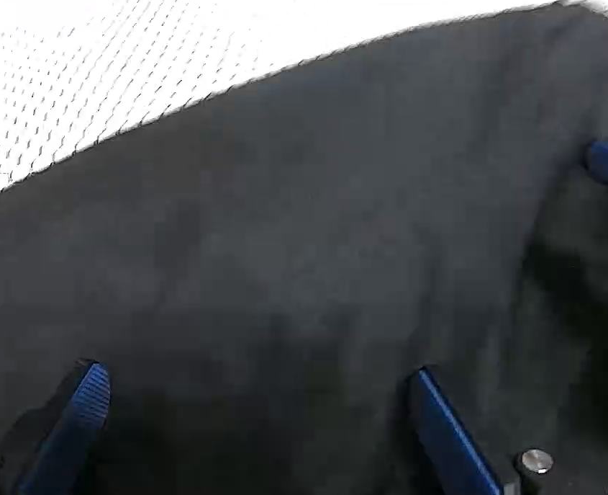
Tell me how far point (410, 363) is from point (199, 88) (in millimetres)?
164

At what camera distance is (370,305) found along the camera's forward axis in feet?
0.449

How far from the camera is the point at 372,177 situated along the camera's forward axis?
16.6 cm

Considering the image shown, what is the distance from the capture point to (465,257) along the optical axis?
0.151 m

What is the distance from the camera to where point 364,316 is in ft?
0.442

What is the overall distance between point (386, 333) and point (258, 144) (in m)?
0.089

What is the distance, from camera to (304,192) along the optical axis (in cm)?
16.0

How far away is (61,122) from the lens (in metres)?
0.190

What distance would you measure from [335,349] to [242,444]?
39 mm

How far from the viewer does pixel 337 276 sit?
0.143 meters

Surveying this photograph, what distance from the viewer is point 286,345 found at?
0.418ft

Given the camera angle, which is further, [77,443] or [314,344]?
[314,344]

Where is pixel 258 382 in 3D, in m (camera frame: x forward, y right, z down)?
(0.121, -0.012, 0.038)

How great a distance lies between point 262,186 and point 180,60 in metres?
0.114

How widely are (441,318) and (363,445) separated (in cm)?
4.8

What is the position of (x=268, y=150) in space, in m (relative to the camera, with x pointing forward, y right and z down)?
(0.170, -0.013, -0.038)

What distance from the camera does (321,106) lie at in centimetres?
18.5

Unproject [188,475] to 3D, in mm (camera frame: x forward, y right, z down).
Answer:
(104, -29, 61)

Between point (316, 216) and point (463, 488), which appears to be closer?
point (463, 488)

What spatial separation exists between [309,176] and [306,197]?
0.010 metres

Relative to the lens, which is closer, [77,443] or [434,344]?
[77,443]
